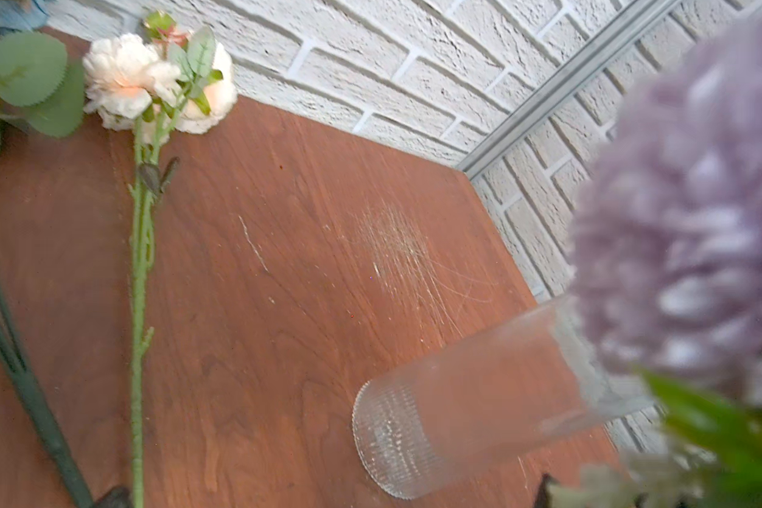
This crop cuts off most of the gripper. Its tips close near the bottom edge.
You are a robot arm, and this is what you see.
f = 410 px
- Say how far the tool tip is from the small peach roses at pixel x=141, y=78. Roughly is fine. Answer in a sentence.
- The small peach roses at pixel x=141, y=78 are 30 cm away.
